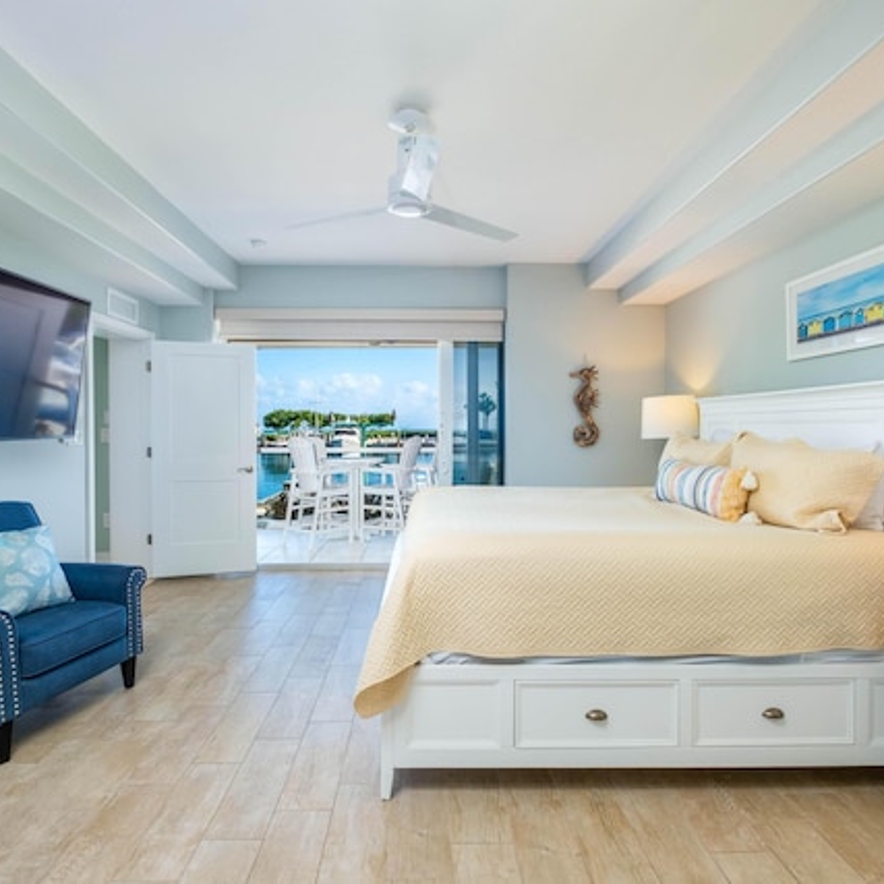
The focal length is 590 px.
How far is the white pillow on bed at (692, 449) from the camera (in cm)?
330.1
